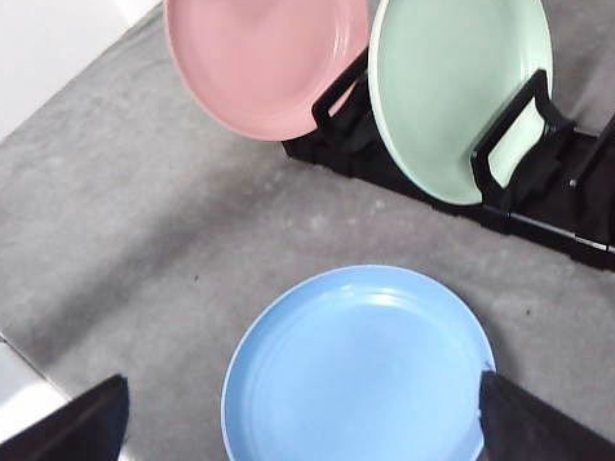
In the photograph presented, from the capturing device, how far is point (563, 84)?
0.561m

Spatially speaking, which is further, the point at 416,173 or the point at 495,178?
the point at 495,178

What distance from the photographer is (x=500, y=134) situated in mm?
455

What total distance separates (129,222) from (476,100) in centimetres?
38.6

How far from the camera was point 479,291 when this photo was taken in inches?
17.78

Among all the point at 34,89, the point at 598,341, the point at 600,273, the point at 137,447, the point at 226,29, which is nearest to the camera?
the point at 598,341

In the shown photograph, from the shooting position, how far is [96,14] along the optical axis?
1.621 meters

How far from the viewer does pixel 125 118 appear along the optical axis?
79.4 cm

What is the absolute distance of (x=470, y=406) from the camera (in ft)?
1.266

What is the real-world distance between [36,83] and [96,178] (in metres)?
1.010

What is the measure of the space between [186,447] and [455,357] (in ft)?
0.712

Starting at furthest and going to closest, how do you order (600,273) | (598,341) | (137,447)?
(137,447), (600,273), (598,341)

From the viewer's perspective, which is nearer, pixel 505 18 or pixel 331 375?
pixel 331 375

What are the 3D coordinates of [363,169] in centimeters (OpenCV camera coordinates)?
(5.4, -5.8, 56.0)

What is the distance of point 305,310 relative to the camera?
475 millimetres

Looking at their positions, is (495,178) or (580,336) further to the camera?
(495,178)

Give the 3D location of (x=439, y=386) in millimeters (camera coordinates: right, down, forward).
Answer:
(92, 109, 404)

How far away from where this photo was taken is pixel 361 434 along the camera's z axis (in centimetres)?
40.1

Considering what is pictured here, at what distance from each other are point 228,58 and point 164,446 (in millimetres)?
350

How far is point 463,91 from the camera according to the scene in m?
0.479

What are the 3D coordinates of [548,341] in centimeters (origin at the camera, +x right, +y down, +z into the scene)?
(16.9, 7.8, 40.8)

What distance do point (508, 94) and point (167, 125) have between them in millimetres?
425
